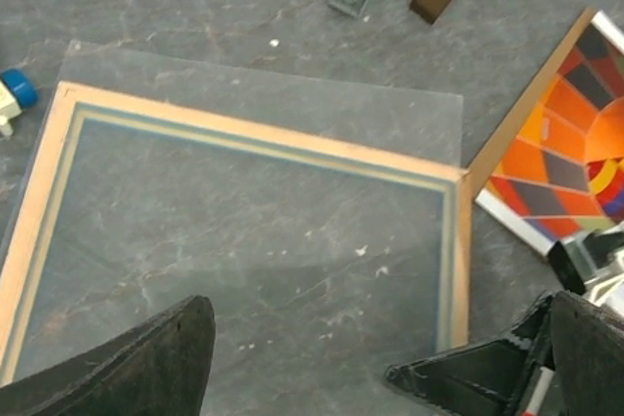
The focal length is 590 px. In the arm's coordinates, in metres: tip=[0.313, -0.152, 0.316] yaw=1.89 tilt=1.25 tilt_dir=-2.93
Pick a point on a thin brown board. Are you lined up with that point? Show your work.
Thin brown board: at (3, 331)
Spot straight below the gripper: (252, 402)
Offset right in the image ≈ -0.164 m
Offset up in the image ≈ 0.039 m
Image right, in the arm's axes = (cos(yaw), sin(yaw)) = (cos(1.89), sin(1.89)) = (-0.314, 0.949)
Image up, in the arm's axes = (-sin(yaw), cos(yaw)) = (-0.949, -0.314)
Move = offset right · image right + offset up · image up = -0.164 · (-0.314, 0.949) + 0.039 · (-0.949, -0.314) = (0.014, -0.168) m
Target = tip + move = (0.313, -0.152) + (0.014, -0.168) = (0.327, -0.320) m
Length of the move = √(0.014² + (-0.168)²) = 0.169 m
Lined up (within 0.02 m)? 0.169 ≥ 0.02, so no
